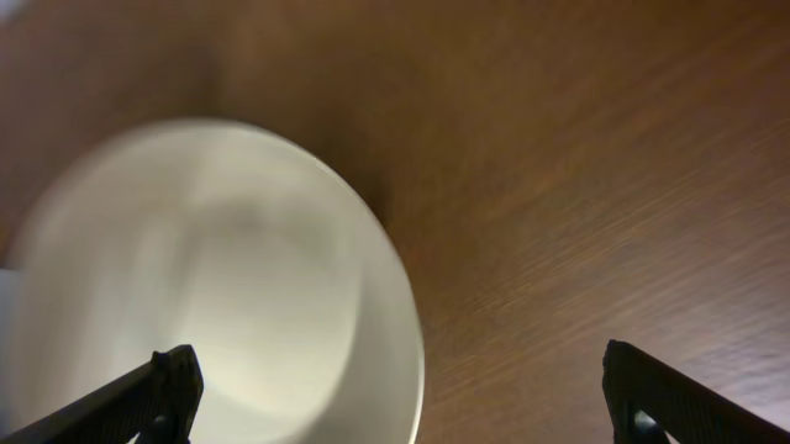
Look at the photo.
Operator: Which way is the white bowl @ (201, 242) from the gripper, left or right?
Robot: Left
Operator: What's the z-distance of the white bowl @ (201, 242) from the camera, in mm?
Robot: ~227 millimeters
